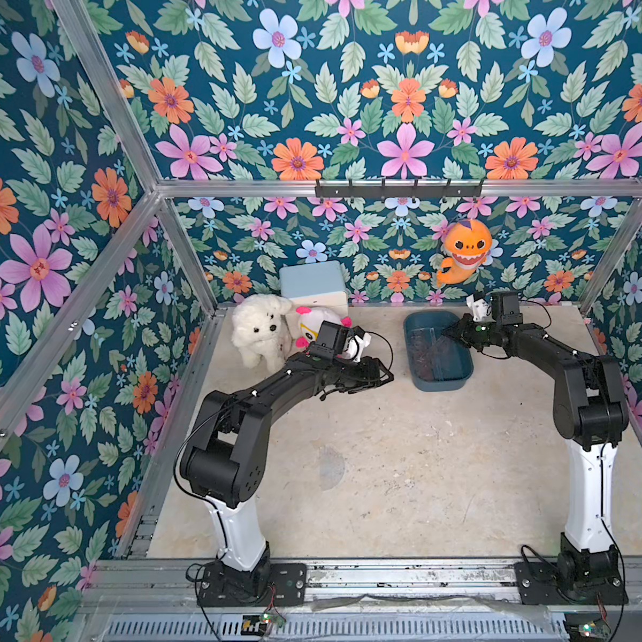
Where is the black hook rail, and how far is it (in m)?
(415, 191), 0.939 m
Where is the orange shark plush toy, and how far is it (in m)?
(468, 242), 0.986 m
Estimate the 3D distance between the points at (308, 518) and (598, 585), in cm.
55.8
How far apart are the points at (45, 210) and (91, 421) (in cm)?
40.1
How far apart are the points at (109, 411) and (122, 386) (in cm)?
6.2
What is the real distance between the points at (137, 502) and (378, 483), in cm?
55.9
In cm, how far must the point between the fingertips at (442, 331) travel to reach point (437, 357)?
8.5
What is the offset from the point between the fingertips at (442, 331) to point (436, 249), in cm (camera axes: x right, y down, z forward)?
-0.6, -23.6, 6.1
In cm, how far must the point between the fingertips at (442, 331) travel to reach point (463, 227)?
27.2
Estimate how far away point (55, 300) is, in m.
0.694
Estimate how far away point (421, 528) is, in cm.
82.3
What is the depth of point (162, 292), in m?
1.030
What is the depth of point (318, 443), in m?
0.945
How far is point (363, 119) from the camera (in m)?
0.845
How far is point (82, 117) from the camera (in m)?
0.745
